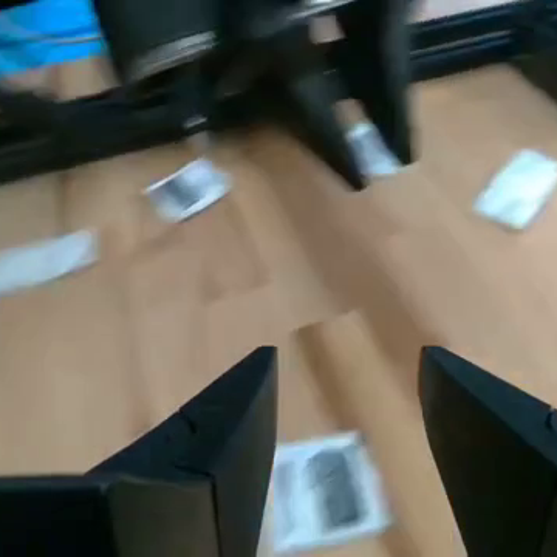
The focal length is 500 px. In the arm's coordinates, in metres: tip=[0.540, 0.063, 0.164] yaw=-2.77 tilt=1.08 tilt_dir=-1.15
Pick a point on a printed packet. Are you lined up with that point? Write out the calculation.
Printed packet: at (328, 489)
Where the gripper would land, going straight down: (363, 550)
Offset right in the image ≈ -0.015 m
Offset up in the image ≈ 0.027 m
Image right, in the arm's axes = (cos(yaw), sin(yaw)) = (cos(-2.77), sin(-2.77)) = (-0.932, -0.363)
Image up, in the arm's axes = (-sin(yaw), cos(yaw)) = (0.363, -0.932)
Move = offset right × image right + offset up × image up = -0.015 × (-0.932, -0.363) + 0.027 × (0.363, -0.932) = (0.024, -0.020) m
New position = tip + move = (0.540, 0.063) + (0.024, -0.020) = (0.564, 0.043) m
Length of the move = √(0.024² + (-0.020)²) = 0.031 m
Lined up (within 0.02 m)? 0.031 ≥ 0.02, so no
